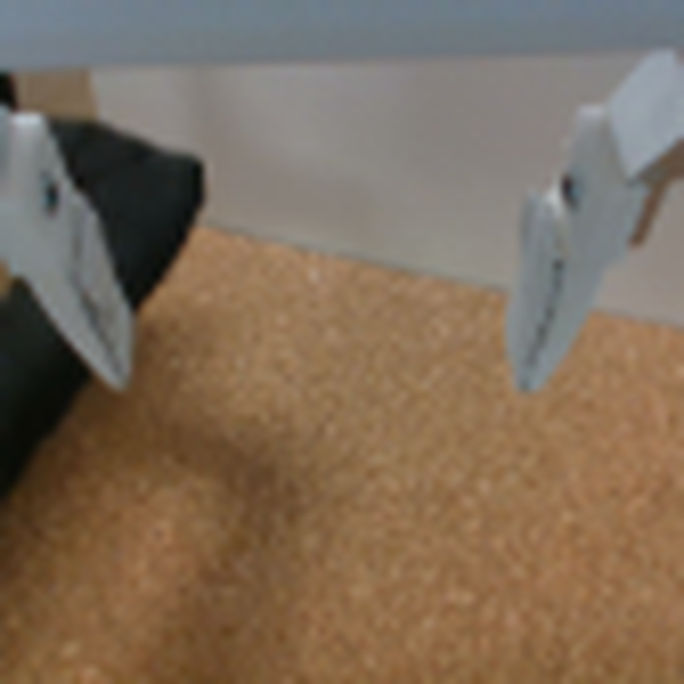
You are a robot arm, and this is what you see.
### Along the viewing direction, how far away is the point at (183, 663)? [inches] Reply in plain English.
Maybe 12.2 inches.

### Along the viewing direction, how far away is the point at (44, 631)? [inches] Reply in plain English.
Maybe 12.4 inches.

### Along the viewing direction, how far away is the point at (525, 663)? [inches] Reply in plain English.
Maybe 12.5 inches.

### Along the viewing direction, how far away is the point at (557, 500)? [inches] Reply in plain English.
Maybe 14.6 inches.

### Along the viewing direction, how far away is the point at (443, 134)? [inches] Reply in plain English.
Maybe 16.1 inches.

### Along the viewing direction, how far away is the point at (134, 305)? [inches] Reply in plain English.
Maybe 9.2 inches.

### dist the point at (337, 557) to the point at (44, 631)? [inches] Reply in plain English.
4.4 inches or so.

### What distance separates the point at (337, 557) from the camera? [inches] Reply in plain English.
It's roughly 13.5 inches from the lens.

